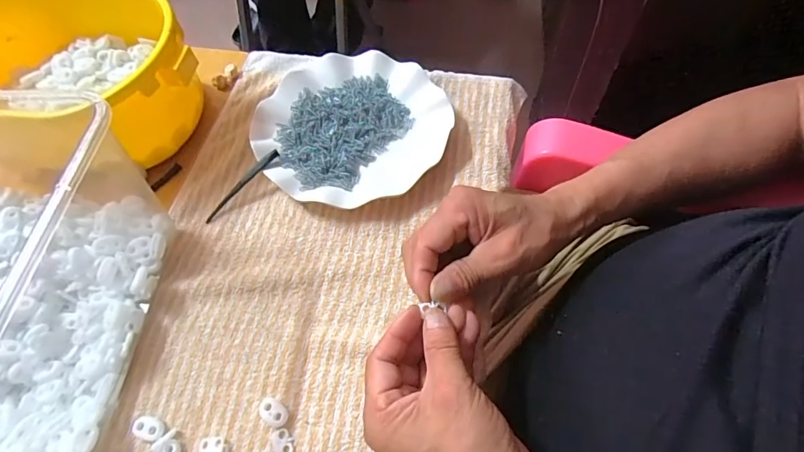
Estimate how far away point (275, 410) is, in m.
0.31
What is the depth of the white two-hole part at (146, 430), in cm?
31.0
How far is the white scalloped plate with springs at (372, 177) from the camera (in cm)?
42.3
